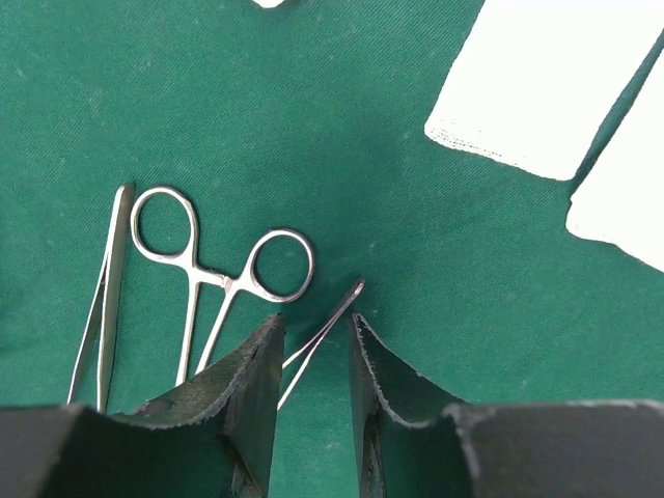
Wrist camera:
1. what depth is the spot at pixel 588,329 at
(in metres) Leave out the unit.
0.147
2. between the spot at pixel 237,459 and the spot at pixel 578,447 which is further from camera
spot at pixel 237,459
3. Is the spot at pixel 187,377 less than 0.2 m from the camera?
yes
